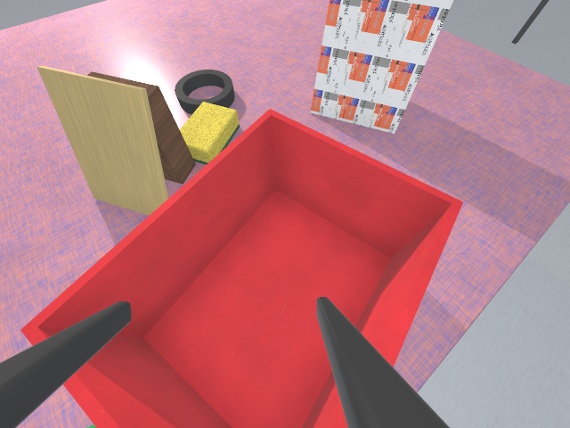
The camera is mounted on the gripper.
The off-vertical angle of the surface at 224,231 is 0°.
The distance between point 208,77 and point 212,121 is 14.9 cm.
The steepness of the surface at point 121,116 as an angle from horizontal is 67°.
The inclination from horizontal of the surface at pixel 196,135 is 0°.
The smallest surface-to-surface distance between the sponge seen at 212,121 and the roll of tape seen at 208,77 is 0.6 cm.
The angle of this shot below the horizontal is 61°.
